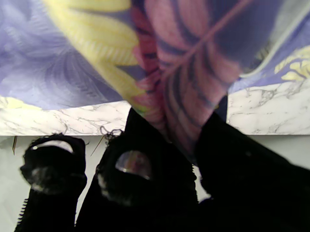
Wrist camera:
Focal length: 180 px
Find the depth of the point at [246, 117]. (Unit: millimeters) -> About 453 mm
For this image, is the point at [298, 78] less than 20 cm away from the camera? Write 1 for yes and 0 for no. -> 0
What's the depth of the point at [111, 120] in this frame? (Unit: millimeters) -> About 431 mm
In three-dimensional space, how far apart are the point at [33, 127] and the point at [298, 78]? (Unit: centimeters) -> About 58.8 cm
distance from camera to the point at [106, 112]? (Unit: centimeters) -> About 39.1 cm
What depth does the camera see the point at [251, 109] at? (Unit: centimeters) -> About 41.0 cm
